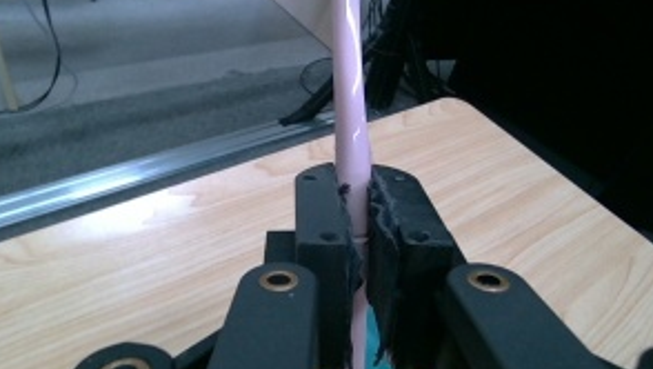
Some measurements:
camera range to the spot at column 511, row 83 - 108.2 centimeters.
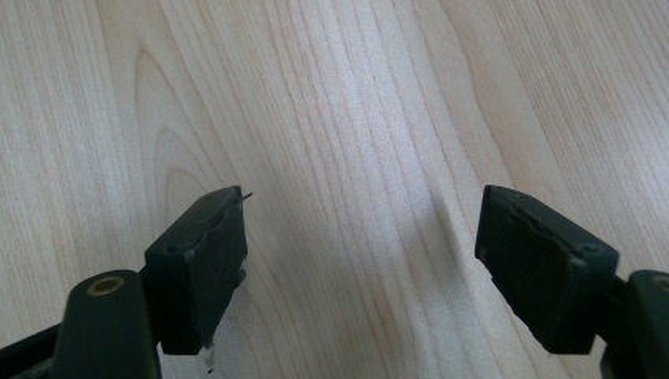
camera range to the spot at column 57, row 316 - 11.2 centimeters.
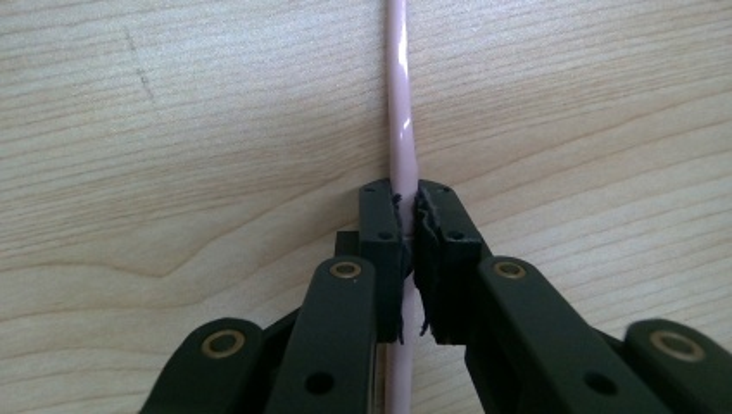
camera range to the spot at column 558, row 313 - 6.1 centimeters.
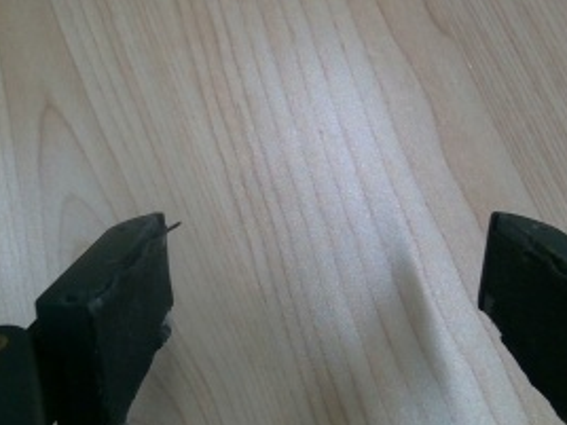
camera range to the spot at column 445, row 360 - 13.0 centimeters.
